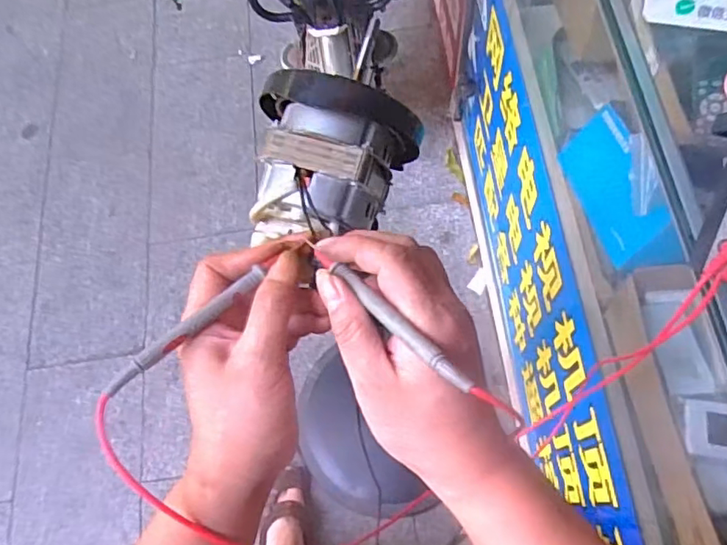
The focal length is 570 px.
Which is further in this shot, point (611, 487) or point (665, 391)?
point (611, 487)

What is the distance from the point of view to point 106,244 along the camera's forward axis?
1.620m

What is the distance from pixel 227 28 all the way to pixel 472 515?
198.0cm

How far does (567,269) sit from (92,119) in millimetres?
1633

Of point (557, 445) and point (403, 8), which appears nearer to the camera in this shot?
point (557, 445)

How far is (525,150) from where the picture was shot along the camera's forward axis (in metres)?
0.909

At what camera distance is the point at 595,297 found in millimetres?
713

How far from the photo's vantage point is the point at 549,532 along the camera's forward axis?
0.953ft

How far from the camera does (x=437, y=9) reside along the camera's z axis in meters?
1.816

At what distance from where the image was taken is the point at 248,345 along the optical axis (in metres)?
0.327

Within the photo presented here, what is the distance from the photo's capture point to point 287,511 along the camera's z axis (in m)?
1.262

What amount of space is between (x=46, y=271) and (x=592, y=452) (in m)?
1.456

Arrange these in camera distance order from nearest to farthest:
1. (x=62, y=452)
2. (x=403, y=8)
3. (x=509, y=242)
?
(x=509, y=242)
(x=62, y=452)
(x=403, y=8)

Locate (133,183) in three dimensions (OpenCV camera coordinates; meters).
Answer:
(-0.672, -0.259, 1.690)

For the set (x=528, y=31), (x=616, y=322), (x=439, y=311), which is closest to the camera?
(x=439, y=311)

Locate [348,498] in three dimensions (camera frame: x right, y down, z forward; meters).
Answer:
(-0.032, 0.500, 1.263)

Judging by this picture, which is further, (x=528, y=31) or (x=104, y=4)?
(x=104, y=4)

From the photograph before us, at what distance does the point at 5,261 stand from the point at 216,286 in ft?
5.117

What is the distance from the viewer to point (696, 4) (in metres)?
0.502

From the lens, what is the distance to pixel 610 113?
2.241 feet

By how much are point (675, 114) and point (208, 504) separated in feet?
1.826

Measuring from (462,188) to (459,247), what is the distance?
0.595ft

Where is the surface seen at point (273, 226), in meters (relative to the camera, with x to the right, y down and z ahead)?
(-0.061, -0.031, 0.393)
